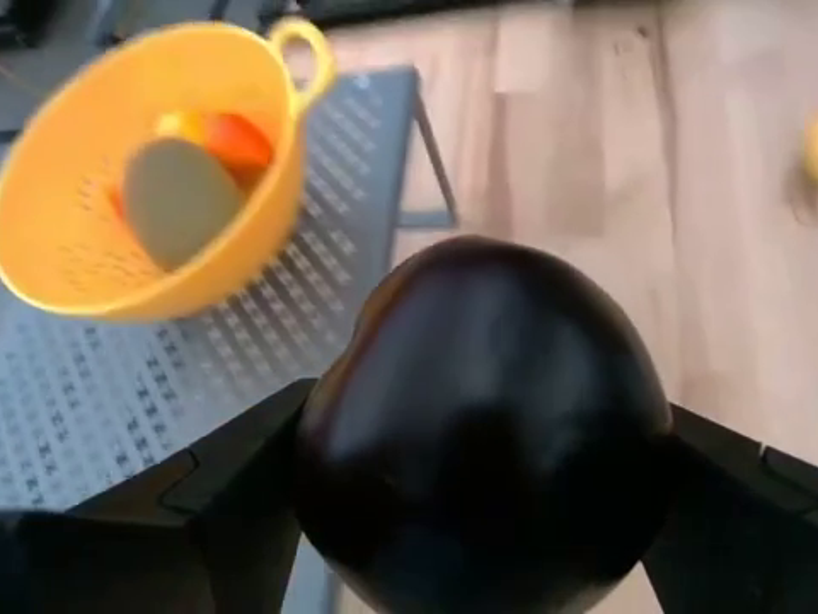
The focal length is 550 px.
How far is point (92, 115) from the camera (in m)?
0.279
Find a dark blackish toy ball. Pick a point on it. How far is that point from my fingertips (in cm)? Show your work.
Where the fingertips would meet: at (461, 408), depth ≈ 11.0 cm
Dark blackish toy ball: at (483, 488), depth ≈ 7.1 cm
Forward = object depth - fingertip depth = 7.1 - 11.0 = -3.9 cm
Right of the fingertips ≈ -0.1 cm
Down from the fingertips ≈ 0.4 cm
Total distance = √(forward² + right² + down²) = √((-3.9)² + (-0.1)² + 0.4²) = 3.9 cm
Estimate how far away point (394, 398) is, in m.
0.074
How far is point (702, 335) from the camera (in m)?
0.363
